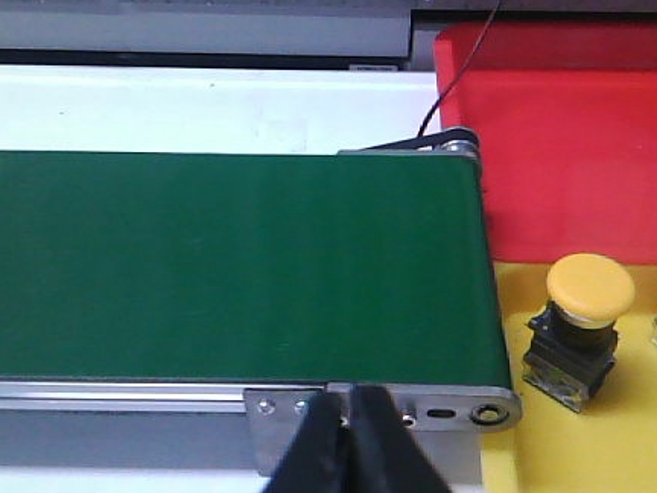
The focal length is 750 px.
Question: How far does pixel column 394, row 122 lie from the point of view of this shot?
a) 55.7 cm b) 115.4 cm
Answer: a

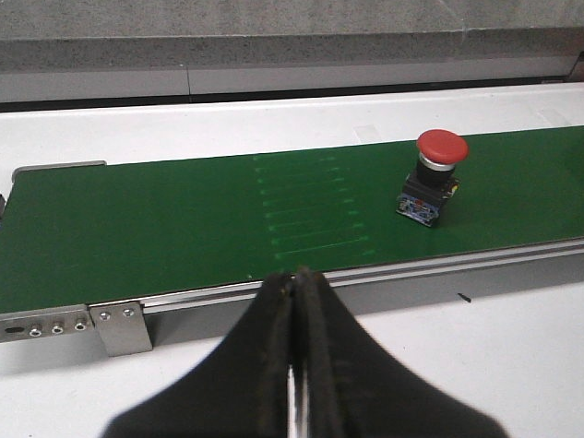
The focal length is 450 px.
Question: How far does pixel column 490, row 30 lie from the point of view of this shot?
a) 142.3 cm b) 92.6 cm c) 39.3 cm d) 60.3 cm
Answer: d

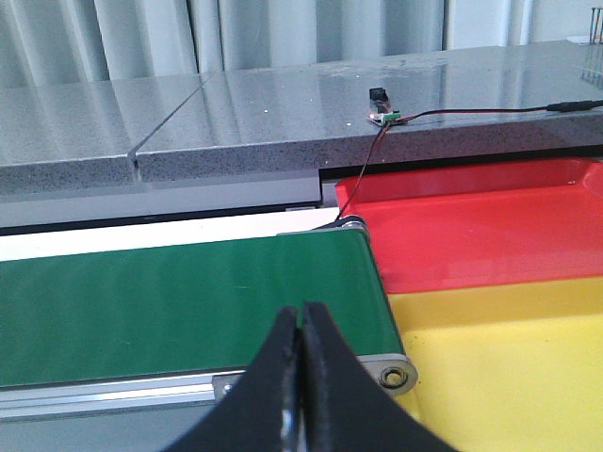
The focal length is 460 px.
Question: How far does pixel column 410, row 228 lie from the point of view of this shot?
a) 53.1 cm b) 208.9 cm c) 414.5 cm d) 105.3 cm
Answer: a

